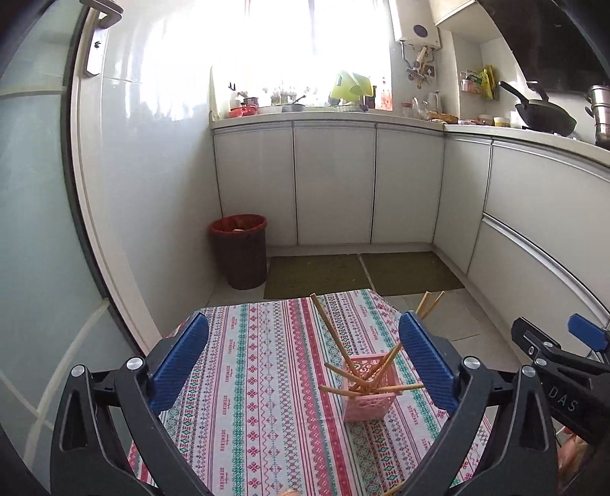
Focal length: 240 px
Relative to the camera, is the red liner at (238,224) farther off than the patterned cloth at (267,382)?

Yes

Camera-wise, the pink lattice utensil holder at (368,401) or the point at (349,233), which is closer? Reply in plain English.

the pink lattice utensil holder at (368,401)

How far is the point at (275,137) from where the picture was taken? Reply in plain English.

103.3 cm or so.

